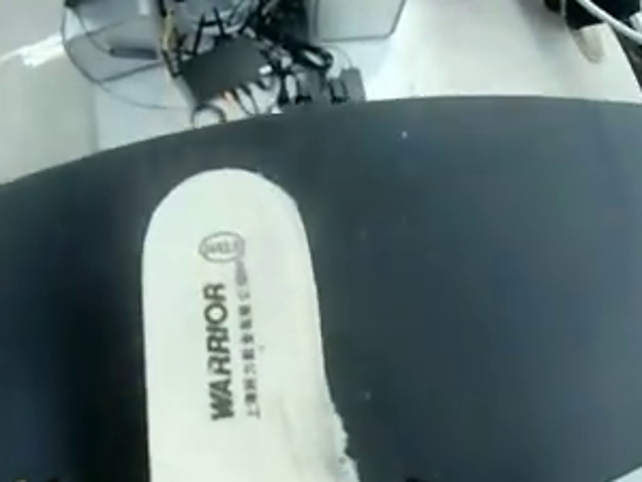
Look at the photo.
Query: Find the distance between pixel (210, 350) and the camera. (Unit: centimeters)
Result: about 16.1 cm
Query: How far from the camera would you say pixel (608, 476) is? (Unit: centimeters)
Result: about 33.9 cm
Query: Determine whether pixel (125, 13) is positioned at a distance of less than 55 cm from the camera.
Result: no
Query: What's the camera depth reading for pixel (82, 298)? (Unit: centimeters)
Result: about 32.7 cm
